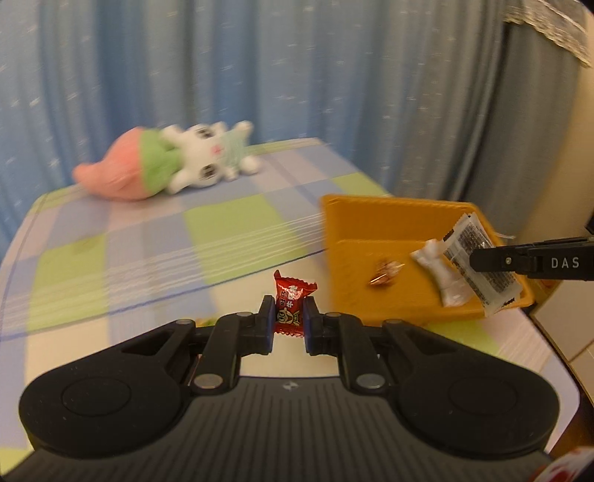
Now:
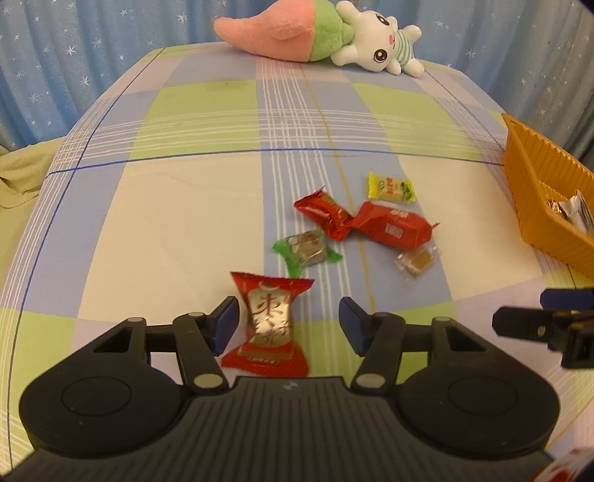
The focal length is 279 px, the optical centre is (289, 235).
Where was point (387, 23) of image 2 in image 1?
[210, 134]
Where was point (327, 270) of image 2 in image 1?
hidden
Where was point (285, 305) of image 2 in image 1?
hidden
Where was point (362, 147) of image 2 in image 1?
[183, 289]
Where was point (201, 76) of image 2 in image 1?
[69, 235]
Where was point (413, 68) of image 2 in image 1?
[246, 167]
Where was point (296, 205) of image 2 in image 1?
hidden
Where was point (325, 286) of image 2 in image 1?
hidden
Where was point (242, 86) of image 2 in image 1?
[97, 243]
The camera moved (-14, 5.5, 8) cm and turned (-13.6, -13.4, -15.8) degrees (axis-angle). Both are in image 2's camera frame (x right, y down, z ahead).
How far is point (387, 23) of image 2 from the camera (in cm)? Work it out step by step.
Same point in image 1: (210, 134)
Lens distortion: too large to triangulate
Estimated depth ≈ 36.2 cm
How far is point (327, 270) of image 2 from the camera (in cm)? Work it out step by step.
Same point in image 1: hidden, so can't triangulate
Estimated depth ≈ 20.2 cm
